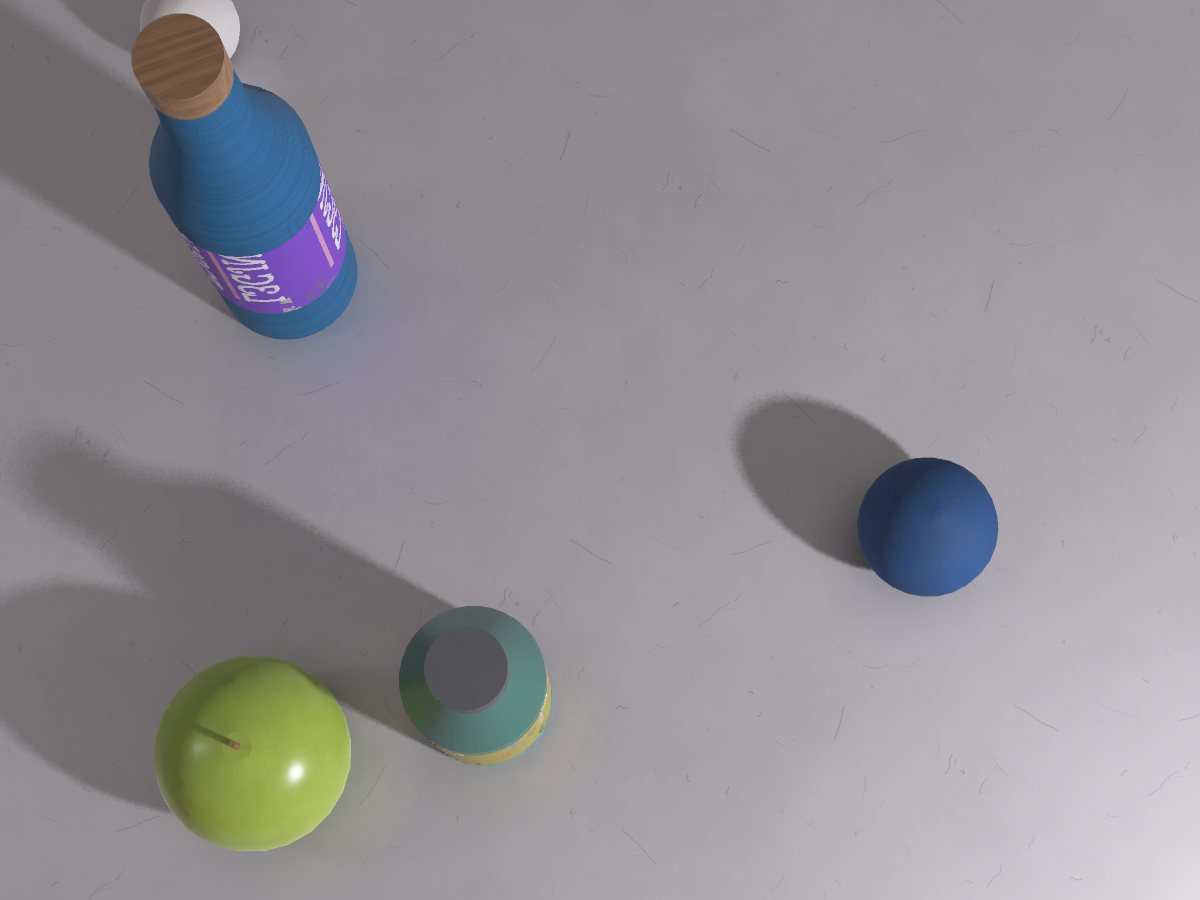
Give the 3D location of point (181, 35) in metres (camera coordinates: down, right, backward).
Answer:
(-0.134, -0.135, -0.653)

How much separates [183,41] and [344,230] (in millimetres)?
190

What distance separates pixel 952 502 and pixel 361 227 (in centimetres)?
28.3

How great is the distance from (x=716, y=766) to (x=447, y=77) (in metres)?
0.324

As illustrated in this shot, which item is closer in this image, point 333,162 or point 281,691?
point 281,691

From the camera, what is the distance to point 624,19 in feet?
2.959

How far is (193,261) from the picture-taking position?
878 mm

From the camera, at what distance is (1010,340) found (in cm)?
86.9

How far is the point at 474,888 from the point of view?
2.690 ft

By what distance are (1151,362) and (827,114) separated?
0.177m

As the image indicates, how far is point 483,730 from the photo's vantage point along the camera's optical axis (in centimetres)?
74.1

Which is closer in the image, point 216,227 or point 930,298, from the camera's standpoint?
point 216,227

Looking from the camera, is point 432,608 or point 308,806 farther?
point 432,608

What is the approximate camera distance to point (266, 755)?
2.503ft

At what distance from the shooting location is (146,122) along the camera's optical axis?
2.928 feet

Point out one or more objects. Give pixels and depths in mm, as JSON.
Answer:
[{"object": "bottle", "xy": [243, 184], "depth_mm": 714}]

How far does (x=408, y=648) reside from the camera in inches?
29.82

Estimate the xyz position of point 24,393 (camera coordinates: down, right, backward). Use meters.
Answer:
(-0.024, -0.247, -0.866)
